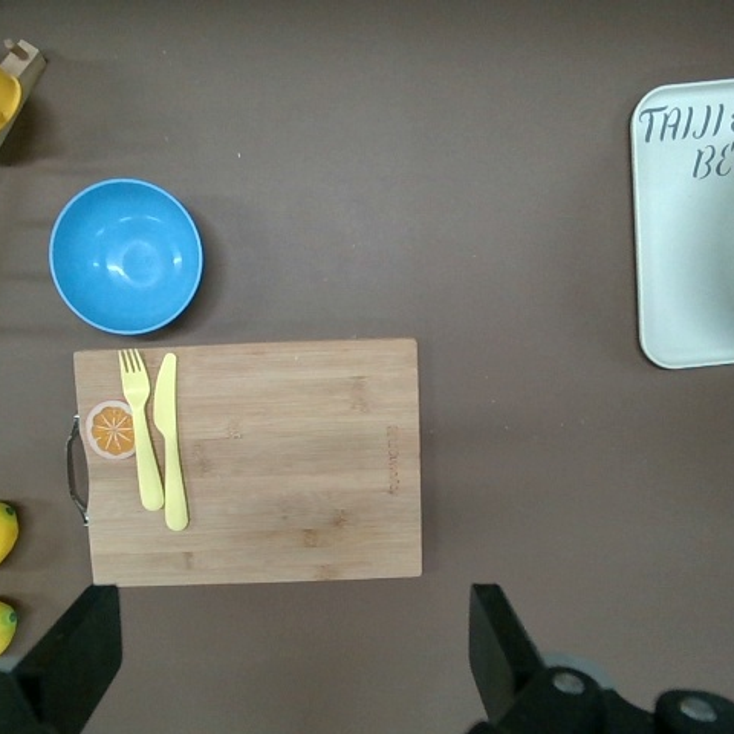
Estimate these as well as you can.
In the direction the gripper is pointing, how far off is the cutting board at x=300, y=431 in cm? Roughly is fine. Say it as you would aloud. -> forty-one centimetres
